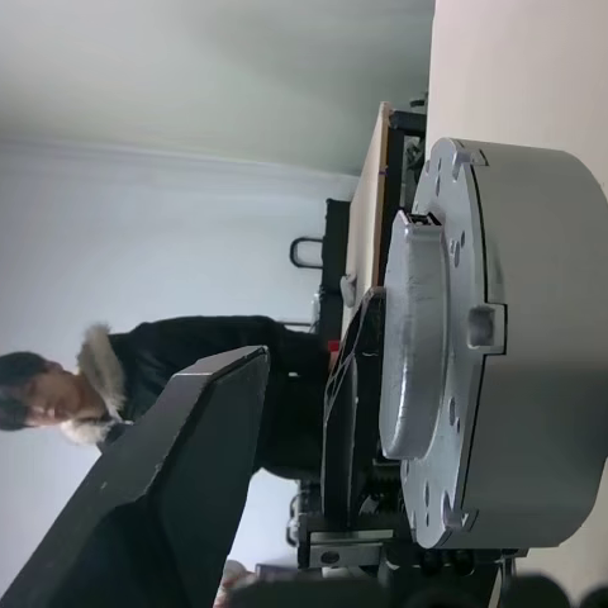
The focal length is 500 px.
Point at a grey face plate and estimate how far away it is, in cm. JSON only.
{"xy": [417, 329], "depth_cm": 9.3}
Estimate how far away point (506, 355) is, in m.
0.075
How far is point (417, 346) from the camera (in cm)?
9.3
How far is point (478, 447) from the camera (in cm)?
8.4
